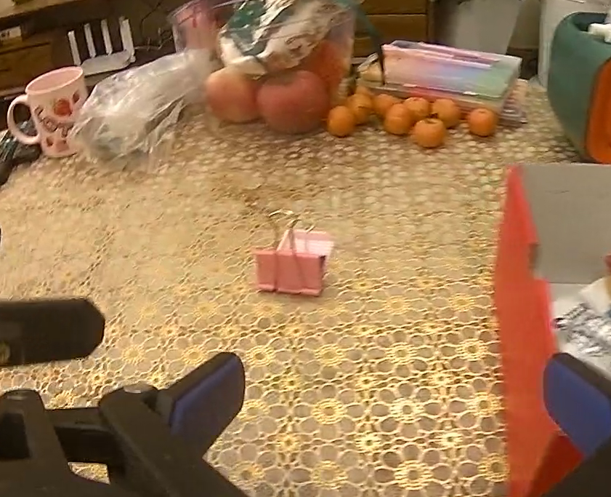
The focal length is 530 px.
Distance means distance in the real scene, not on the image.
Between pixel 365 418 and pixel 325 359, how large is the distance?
54 millimetres

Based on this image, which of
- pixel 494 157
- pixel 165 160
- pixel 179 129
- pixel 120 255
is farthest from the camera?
pixel 179 129

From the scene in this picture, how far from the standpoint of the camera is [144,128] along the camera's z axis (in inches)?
23.09

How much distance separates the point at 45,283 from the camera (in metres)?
0.455

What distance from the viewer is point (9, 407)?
0.263ft

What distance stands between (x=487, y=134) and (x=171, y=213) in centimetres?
35.0

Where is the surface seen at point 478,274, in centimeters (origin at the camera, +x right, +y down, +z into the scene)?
(13.4, 2.1, 40.6)

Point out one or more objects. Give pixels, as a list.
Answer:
- red box (525, 319)

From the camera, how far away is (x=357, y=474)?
0.291 metres

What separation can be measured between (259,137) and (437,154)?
20.6cm

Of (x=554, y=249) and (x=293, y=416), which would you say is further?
(x=554, y=249)

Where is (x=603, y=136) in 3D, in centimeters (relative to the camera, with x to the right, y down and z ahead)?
(28.3, -10.8, 45.4)

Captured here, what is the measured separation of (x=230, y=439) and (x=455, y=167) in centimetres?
35.5

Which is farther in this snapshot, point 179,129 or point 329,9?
point 179,129

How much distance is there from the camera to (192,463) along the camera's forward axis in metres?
0.074

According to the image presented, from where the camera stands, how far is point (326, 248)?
450mm

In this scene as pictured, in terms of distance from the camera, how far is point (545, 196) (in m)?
0.337

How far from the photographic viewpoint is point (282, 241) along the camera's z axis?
0.461m
